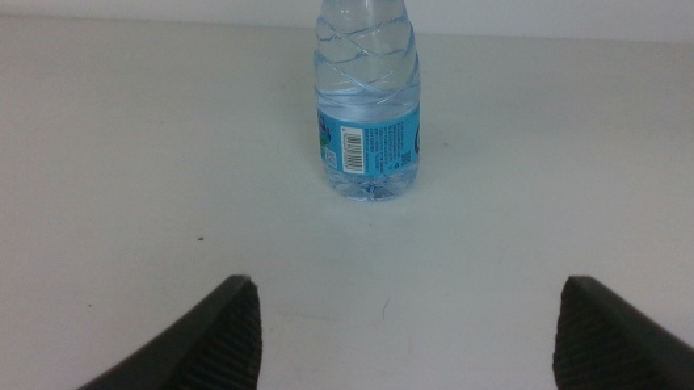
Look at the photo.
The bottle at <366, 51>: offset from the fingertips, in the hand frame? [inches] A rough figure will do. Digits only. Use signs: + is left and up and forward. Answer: +1, +0, +9
